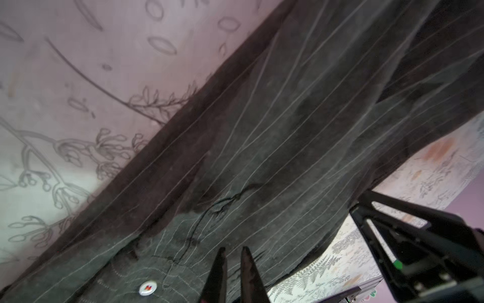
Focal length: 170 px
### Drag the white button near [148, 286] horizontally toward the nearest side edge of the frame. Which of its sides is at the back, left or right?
right

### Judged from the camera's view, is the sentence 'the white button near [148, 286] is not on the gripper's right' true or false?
true

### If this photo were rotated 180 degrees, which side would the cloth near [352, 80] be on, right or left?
left

